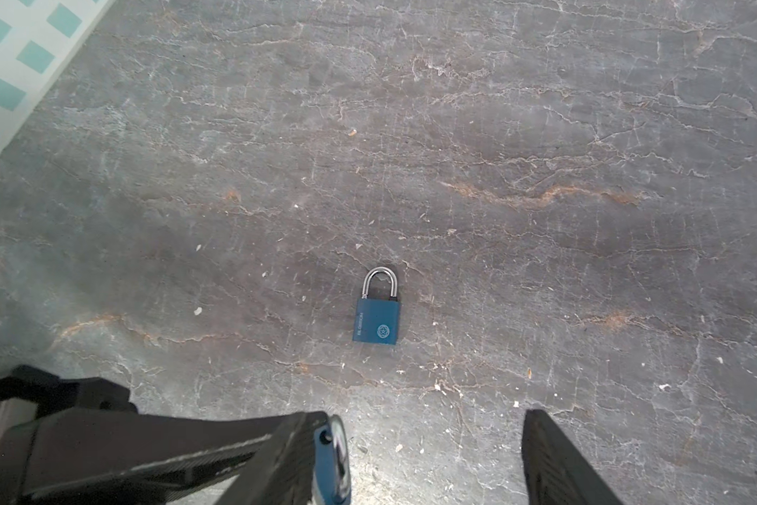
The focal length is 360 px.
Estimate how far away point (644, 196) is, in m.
0.317
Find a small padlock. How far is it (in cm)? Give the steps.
Position in the image: (375, 311)
Endpoints: (374, 342), (382, 266)
Size in the image = sqrt((382 - 374)^2 + (342 - 266)^2) = 76 px
True size: about 6.4 cm
Distance = focal length * true size / size in the image = 360 * 6.4 / 76 = 30.3 cm
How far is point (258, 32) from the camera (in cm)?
42.2
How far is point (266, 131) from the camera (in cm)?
38.8
